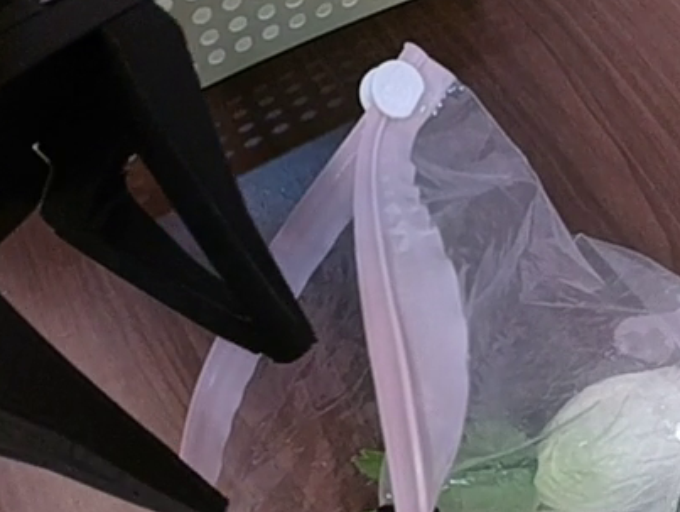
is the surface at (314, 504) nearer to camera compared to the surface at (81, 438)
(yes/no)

no

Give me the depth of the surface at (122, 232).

13.5 cm

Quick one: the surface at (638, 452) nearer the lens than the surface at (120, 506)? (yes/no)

yes

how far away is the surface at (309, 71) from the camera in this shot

28.0 cm

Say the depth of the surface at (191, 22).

22.4 cm

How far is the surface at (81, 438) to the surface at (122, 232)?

6.9 cm

